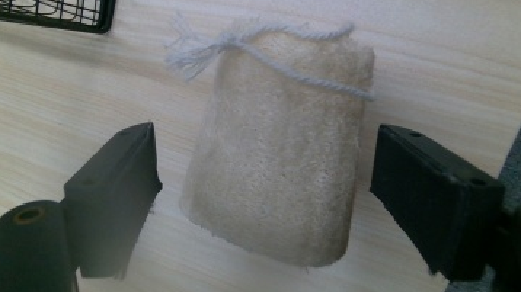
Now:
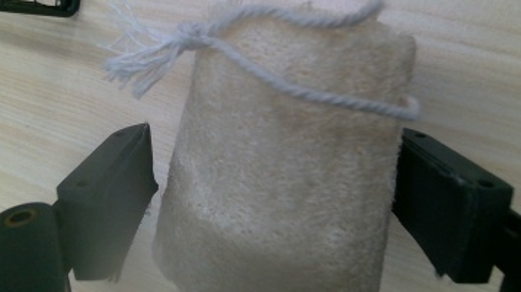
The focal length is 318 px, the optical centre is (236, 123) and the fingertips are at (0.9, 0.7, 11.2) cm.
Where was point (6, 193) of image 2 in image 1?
[37, 183]
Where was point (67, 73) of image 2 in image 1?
[98, 79]
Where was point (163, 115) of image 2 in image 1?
[176, 112]
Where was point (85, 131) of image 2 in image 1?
[110, 127]
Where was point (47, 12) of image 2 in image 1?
[84, 29]
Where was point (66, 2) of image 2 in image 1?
[100, 22]
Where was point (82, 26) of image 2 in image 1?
[112, 42]
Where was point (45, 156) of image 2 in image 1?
[75, 149]
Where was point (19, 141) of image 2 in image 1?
[52, 137]
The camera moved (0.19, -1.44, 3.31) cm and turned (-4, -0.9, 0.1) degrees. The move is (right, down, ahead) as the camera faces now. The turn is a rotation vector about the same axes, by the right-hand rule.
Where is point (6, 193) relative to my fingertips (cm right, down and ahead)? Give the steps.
Same point in image 1: (37, 183)
Lens distortion: small
Without the rotation = (37, 183) rotated by (4, 0.9, -0.1) degrees = (46, 160)
Shift in x = 46 - 6 = 40 px
Pixels from centre = 46 - 236 = -190 px
Depth = (focal length · move right - pixels from centre · move ahead) / shift = (318 · 0.19 - (-190) · 3.31) / 40 = (60.42 - (-628.9)) / 40 = 689.32 / 40 = 17.2 cm
Right of the camera ≈ -12.6 cm
Down from the camera ≈ 3.9 cm
Offset = (right, down, depth) - fingertips = (-12.6, 3.9, 17.2) - (0.9, 0.7, 11.2) = (-13.5, 3.2, 6.0) cm
Between the fingers? no
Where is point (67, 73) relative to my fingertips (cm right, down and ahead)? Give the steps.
Same point in image 1: (98, 79)
Lens distortion: small
Without the rotation = (98, 79) rotated by (4, 0.9, -0.1) degrees = (102, 57)
Shift in x = 102 - 67 = 35 px
Pixels from centre = 102 - 236 = -134 px
Depth = (focal length · move right - pixels from centre · move ahead) / shift = (318 · 0.19 - (-134) · 3.31) / 35 = (60.42 - (-443.54)) / 35 = 503.96 / 35 = 14.4 cm
Right of the camera = (x - centre x) · depth / focal length = (67 - 236) · 14.4 / 318 = -7.7 cm
Down from the camera = (y - centre y) · depth / focal length = (73 - 123) · 14.4 / 318 = -2.3 cm
Offset = (right, down, depth) - fingertips = (-7.7, -2.3, 14.4) - (0.9, 0.7, 11.2) = (-8.6, -3.0, 3.2) cm
Between the fingers? no
